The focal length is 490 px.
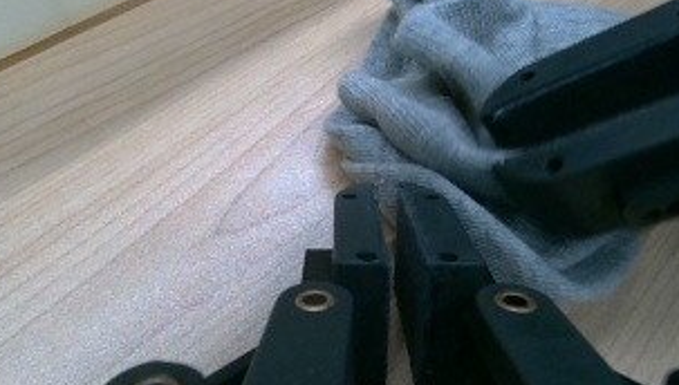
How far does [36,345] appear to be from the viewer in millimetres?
98

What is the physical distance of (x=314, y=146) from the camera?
129 millimetres

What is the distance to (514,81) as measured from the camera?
0.094 metres

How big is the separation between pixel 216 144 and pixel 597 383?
4.15 inches

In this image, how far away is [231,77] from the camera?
5.54 inches

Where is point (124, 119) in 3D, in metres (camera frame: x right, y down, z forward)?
(-0.058, -0.020, 0.130)

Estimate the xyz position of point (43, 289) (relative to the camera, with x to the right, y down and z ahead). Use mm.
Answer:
(-64, 21, 104)

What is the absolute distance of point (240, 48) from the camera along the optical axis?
0.147m

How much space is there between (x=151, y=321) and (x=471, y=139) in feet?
0.251

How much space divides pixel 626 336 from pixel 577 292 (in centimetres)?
3.2

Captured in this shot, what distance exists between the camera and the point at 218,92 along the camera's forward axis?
0.137 m

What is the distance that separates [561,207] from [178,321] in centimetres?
7.9

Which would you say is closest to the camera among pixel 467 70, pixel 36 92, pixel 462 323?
pixel 462 323

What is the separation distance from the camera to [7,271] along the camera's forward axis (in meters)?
0.106

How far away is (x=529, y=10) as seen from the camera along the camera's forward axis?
13.0 centimetres

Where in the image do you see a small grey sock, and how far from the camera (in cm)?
[447,97], 10.2 cm

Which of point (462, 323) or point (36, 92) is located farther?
point (36, 92)

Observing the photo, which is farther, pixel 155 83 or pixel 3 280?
pixel 155 83
